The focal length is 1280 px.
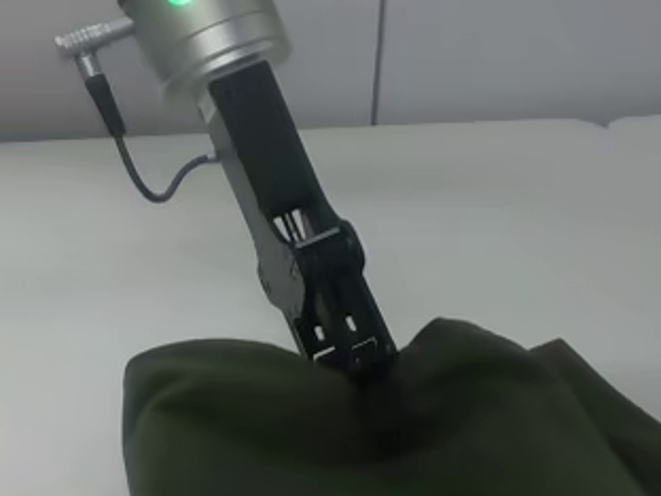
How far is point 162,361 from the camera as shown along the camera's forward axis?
0.57 meters

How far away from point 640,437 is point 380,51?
439 millimetres

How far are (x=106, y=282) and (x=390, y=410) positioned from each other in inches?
7.60

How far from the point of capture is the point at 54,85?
874 millimetres

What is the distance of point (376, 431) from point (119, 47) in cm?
42.5

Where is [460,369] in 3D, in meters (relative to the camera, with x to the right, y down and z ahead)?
(0.059, 0.055, 0.584)

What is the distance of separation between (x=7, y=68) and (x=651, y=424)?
50.5 cm

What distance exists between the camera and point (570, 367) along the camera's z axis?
0.60 metres

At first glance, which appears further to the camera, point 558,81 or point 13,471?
point 558,81

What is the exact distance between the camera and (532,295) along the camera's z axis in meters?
0.68

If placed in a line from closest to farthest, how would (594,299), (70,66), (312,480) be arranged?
(312,480) → (594,299) → (70,66)

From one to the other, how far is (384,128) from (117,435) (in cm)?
42.6

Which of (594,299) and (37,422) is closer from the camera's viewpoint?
(37,422)

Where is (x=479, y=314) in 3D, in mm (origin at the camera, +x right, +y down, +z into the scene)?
(76, 34, 662)

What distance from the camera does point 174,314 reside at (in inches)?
25.42

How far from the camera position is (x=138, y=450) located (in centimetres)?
51.3

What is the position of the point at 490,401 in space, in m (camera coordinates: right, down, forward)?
(0.070, 0.068, 0.567)

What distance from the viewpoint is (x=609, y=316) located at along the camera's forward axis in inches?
26.25

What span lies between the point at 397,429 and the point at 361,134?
1.258 ft

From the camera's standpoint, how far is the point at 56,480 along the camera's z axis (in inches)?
20.09

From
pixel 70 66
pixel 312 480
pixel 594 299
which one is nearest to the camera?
pixel 312 480

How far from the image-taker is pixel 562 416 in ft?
1.83

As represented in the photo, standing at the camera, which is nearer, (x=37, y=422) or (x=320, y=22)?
(x=37, y=422)
